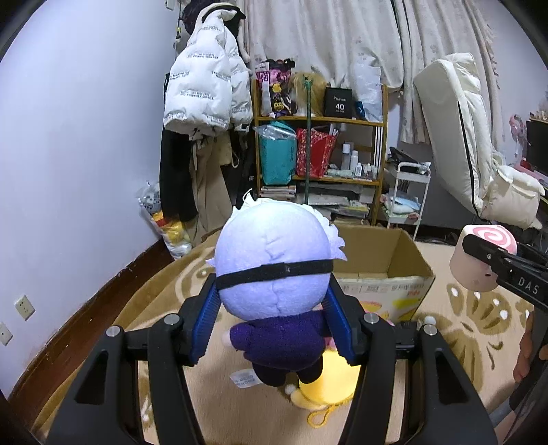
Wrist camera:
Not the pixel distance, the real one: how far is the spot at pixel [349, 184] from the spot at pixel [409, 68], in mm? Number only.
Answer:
876
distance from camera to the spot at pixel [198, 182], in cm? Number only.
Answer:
105.7
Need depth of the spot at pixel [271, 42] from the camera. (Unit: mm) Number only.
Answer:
945
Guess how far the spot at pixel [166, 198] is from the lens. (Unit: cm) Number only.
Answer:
97.5
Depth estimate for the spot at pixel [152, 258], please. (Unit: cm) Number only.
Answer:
114.8
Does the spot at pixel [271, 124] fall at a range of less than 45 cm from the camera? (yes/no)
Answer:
No.
